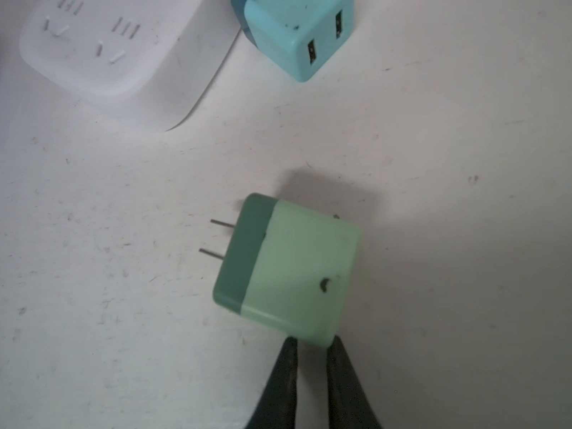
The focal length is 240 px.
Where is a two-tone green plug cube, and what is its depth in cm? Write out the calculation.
Position in the image: (288, 260)
Opposite edges: (227, 250), (347, 287)
Apparent size = √((347 - 227)² + (287 - 250)²) = 126 px
Actual size ≈ 4.3 cm
Distance from the camera = focal length × actual size / apparent size = 240 × 4.3 / 126 = 8.2 cm
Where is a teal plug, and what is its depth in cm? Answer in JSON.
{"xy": [300, 30], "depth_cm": 10.2}
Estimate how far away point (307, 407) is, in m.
0.10
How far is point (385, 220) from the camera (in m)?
0.10
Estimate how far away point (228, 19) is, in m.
0.12
